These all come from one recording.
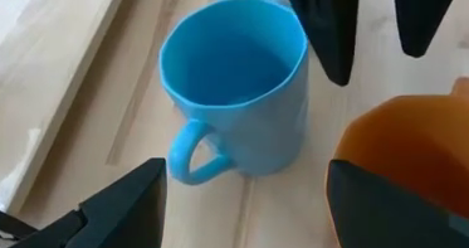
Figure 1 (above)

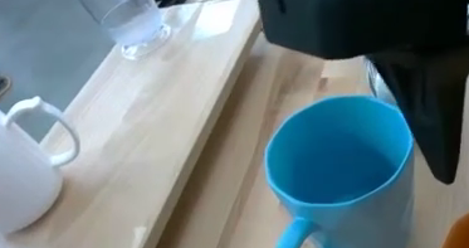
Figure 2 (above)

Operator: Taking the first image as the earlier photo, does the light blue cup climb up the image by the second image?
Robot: no
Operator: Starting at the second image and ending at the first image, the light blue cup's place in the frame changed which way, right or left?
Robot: left
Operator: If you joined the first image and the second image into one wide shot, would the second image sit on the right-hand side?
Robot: no
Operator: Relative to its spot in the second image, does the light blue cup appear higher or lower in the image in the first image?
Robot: higher
